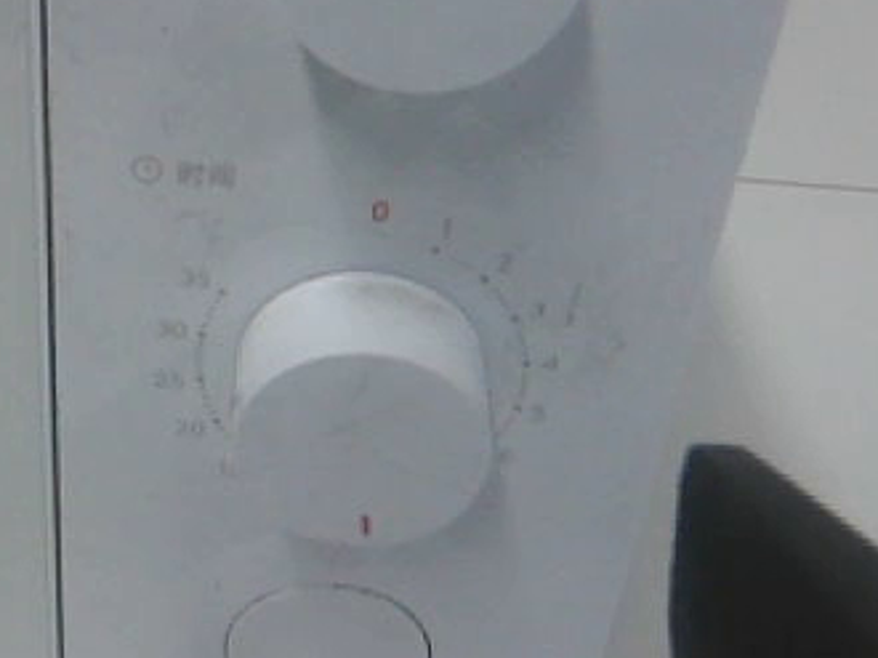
What's the round knob at (365, 411)'s width?
A) 3.4 cm
B) 1.6 cm
Answer: A)
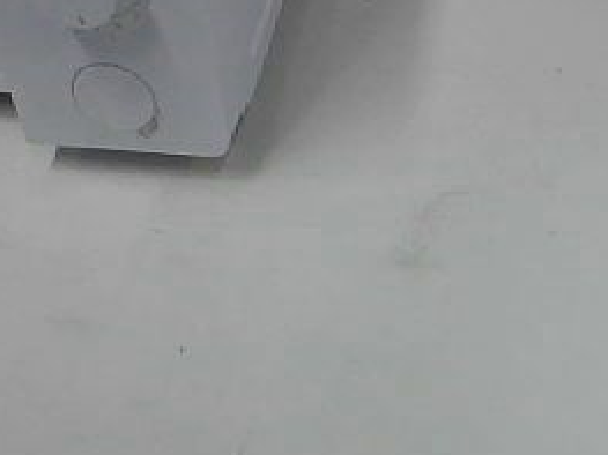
What's the round button at (112, 98)'s width?
A) 13.7 cm
B) 3.5 cm
C) 1.8 cm
D) 6.9 cm
Answer: B)
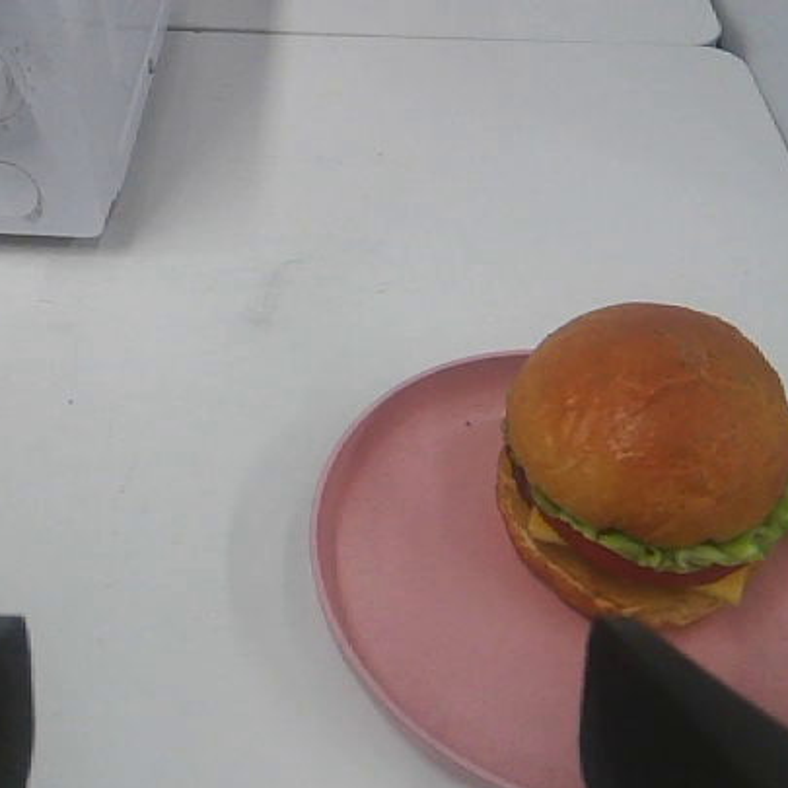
What's the burger's width?
A) 11.3 cm
B) 5.4 cm
Answer: A)
